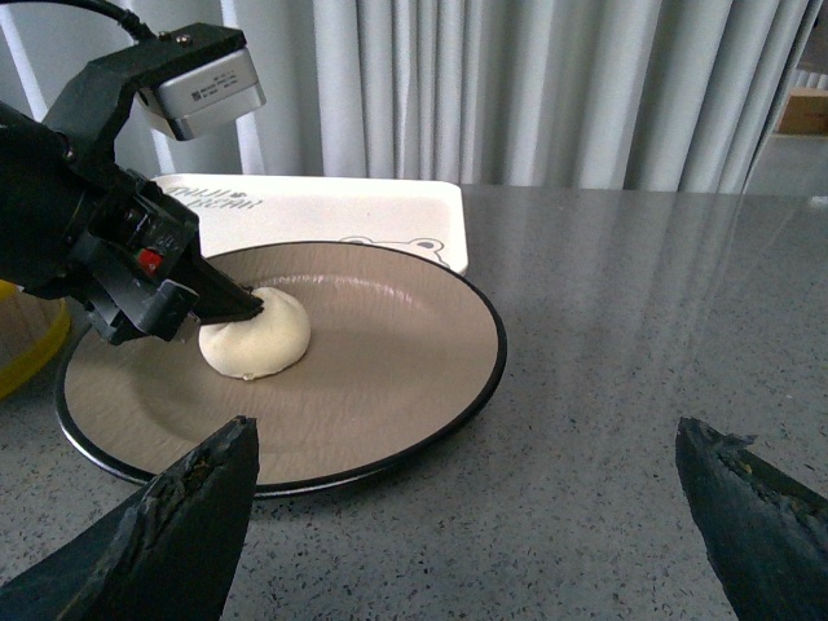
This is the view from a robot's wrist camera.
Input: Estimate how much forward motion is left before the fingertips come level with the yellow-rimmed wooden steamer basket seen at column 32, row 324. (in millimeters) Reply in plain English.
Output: The forward distance from the fingertips along the tool axis to the yellow-rimmed wooden steamer basket seen at column 32, row 324 is 197 millimeters.
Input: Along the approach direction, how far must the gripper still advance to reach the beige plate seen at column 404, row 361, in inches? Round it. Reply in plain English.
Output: The gripper's remaining advance to be level with the beige plate seen at column 404, row 361 is 7 inches.
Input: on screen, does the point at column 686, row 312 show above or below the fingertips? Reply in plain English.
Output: The point at column 686, row 312 appears above the fingertips in the 2D image.
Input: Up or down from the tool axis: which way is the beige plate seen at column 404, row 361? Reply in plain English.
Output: For pointing at the beige plate seen at column 404, row 361, the required vertical shift in gripper coordinates is down.
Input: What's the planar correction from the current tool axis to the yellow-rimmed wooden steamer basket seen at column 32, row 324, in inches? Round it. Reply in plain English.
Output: The in-plane displacement from the gripper axis to the yellow-rimmed wooden steamer basket seen at column 32, row 324 amounts to 10 inches left and 4 inches down.
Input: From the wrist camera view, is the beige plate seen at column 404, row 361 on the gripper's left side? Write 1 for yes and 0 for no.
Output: 1
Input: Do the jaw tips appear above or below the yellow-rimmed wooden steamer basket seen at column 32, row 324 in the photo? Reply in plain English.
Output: The jaw tips appear below the yellow-rimmed wooden steamer basket seen at column 32, row 324 in the photo.
